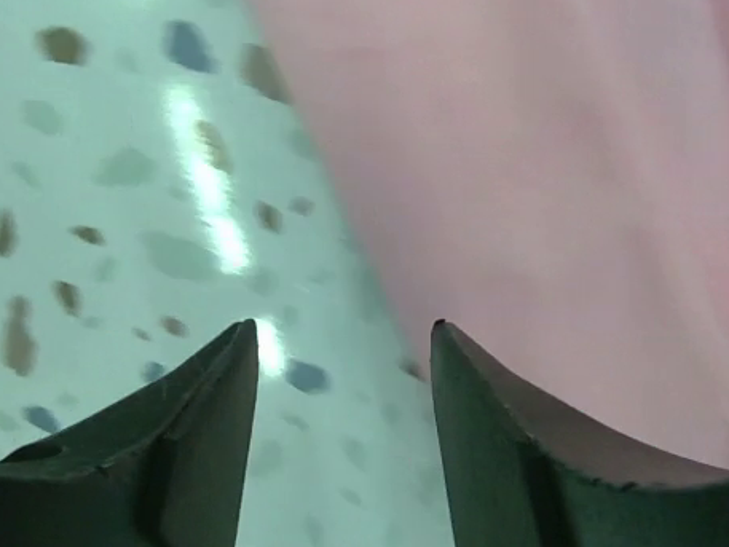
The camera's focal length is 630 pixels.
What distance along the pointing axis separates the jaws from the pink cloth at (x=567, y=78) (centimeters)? That'd be 9.2 centimeters.
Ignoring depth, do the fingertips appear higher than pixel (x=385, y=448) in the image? Yes.
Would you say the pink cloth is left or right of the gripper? From what I can see, right.
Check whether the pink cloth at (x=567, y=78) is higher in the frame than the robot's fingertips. Yes.
